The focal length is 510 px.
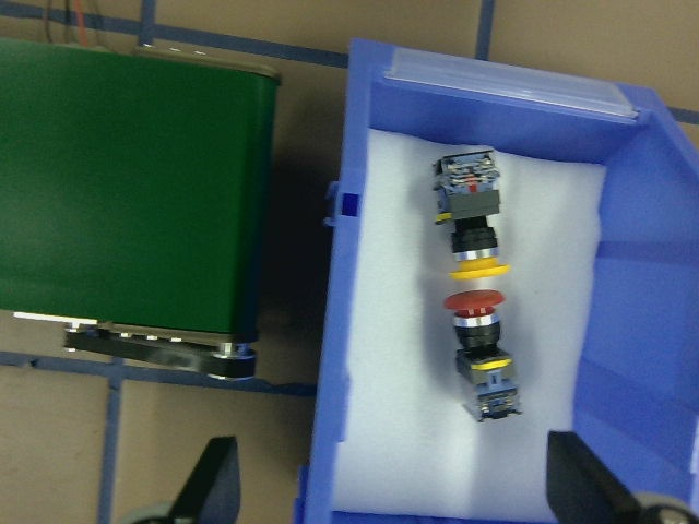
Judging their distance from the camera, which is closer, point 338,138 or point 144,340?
point 144,340

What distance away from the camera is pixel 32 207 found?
0.284m

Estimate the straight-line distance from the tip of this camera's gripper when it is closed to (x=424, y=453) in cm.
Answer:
20.4

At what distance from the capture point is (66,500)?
1.194ft

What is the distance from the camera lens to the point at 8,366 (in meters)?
0.356

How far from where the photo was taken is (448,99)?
0.306 metres

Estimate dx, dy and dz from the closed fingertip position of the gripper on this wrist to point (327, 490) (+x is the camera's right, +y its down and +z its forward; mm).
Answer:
(-23, 48, 75)

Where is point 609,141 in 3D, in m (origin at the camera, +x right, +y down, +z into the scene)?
(0.167, -0.078, 0.329)

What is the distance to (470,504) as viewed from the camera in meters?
0.351

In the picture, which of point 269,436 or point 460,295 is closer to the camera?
point 460,295

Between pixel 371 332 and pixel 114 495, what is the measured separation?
22.3 centimetres

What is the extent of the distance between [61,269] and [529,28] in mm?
352

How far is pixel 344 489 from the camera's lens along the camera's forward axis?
1.122 ft

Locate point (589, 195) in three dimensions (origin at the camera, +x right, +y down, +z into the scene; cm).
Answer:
(16.4, -4.6, 35.0)

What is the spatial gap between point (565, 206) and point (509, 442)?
6.61 inches

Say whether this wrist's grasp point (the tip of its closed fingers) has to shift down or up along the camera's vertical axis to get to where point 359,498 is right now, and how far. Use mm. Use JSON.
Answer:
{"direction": "down", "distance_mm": 102}

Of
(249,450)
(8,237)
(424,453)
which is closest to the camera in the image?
(8,237)

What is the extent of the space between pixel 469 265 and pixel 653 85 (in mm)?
213

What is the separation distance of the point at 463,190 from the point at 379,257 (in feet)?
0.229

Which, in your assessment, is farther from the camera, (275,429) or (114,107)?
(275,429)

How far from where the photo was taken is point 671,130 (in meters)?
0.301

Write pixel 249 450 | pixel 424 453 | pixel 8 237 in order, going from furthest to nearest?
pixel 249 450
pixel 424 453
pixel 8 237

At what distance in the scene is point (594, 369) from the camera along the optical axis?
34.0 cm

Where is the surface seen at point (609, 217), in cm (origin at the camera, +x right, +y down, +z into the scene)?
(17.5, -3.0, 34.3)

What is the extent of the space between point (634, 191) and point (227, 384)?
304 mm

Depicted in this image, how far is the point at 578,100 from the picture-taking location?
30.9cm

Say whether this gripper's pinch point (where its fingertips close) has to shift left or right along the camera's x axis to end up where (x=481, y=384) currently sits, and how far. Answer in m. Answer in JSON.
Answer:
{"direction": "right", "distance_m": 0.068}
